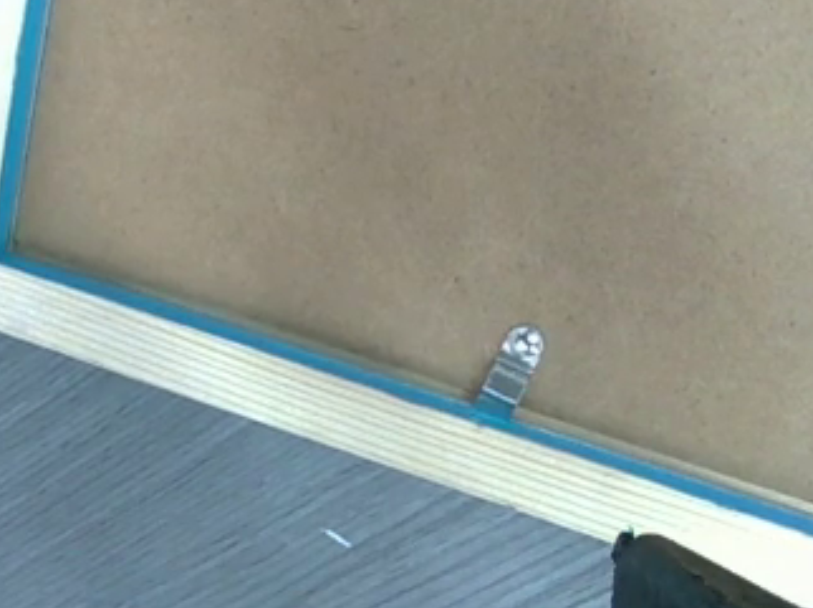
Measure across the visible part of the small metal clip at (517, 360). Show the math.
True size ≈ 2.1 cm
Opposite edges: (491, 413), (535, 325)
Size in the image = sqrt((535 - 491)^2 + (413 - 325)^2) = 98 px
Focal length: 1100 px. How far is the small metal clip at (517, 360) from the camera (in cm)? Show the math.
Distance = focal length * true size / size in the image = 1100 * 2.1 / 98 = 23.6 cm
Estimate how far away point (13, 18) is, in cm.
23.3
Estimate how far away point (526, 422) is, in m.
0.231
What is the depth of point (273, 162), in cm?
23.1
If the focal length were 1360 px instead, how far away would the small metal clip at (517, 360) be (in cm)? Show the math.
Distance = focal length * true size / size in the image = 1360 * 2.1 / 98 = 29.1 cm
